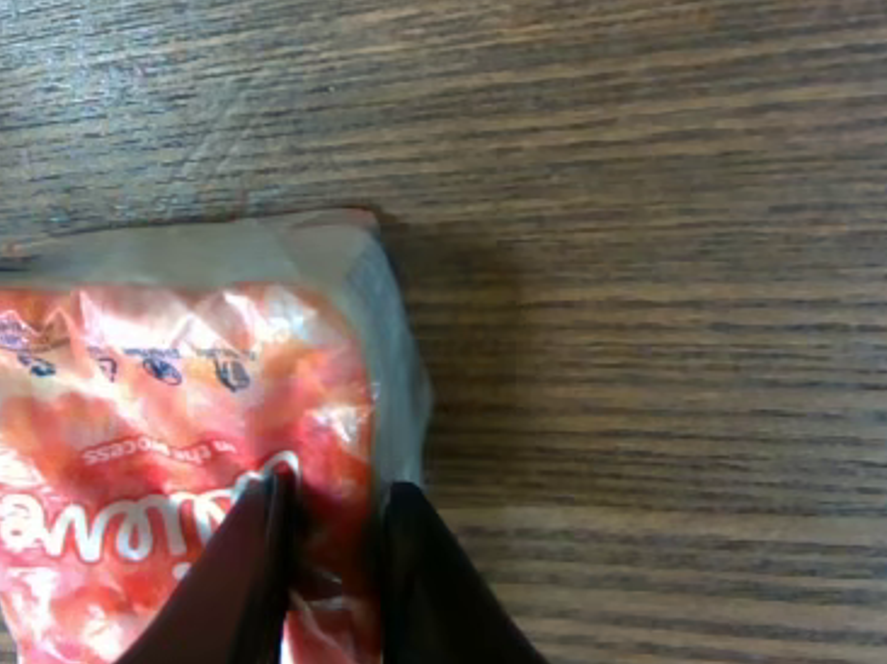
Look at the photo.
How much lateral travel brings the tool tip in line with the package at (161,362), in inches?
Left: 0.8 inches

